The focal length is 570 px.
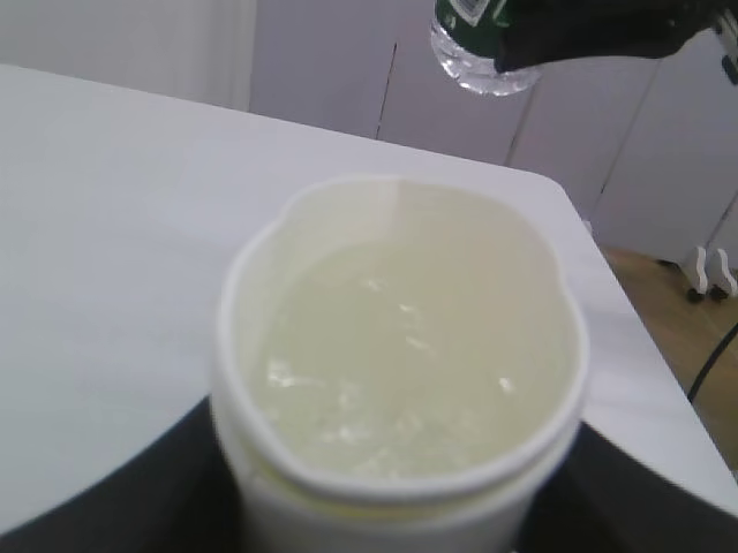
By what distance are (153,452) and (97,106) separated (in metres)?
0.47

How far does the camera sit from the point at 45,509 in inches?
7.44

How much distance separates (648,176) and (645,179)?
13mm

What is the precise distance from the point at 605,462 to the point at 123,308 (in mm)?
252

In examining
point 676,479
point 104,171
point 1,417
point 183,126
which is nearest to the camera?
point 1,417

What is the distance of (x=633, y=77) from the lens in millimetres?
1737

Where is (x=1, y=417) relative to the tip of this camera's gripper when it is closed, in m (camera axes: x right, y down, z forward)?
(-0.141, 0.029, 0.095)

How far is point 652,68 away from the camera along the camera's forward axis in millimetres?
1734

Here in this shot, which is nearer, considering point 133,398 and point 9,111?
point 133,398

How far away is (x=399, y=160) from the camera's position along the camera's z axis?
0.52m

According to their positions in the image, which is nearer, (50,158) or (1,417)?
(1,417)

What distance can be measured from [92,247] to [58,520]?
0.28 meters

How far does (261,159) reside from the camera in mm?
460

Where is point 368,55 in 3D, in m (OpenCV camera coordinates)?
(-0.002, -0.561, 1.583)

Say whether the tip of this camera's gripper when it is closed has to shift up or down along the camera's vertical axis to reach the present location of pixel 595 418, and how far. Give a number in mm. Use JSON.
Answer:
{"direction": "down", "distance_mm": 46}

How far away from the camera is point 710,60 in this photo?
1764 millimetres

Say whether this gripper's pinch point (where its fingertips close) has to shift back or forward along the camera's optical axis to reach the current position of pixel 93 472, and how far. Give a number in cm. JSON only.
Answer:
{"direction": "forward", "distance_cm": 8.3}

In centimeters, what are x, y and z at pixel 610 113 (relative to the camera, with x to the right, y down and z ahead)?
(75.8, -45.2, 179.4)

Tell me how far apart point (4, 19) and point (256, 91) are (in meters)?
1.06

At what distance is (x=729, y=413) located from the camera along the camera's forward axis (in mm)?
1576

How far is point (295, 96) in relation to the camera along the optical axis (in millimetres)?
1622

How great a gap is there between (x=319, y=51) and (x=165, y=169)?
4.111ft

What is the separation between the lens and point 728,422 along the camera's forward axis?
154.1cm

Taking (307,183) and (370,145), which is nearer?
(307,183)

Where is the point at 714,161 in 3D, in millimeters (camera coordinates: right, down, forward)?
(1195, -331, 1982)

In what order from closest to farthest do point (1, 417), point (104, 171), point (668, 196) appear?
point (1, 417)
point (104, 171)
point (668, 196)

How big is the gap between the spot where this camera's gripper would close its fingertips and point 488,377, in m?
0.02
